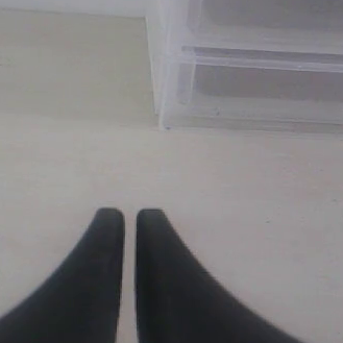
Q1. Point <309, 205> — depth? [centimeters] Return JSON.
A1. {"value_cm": 39.6}

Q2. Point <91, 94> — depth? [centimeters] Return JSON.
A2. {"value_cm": 47.0}

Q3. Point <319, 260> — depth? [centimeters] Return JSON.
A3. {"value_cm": 35.7}

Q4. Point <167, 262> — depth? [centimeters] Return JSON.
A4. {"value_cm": 9.1}

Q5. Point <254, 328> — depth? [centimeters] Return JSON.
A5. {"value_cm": 7.2}

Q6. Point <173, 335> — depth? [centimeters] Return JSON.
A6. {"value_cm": 6.8}

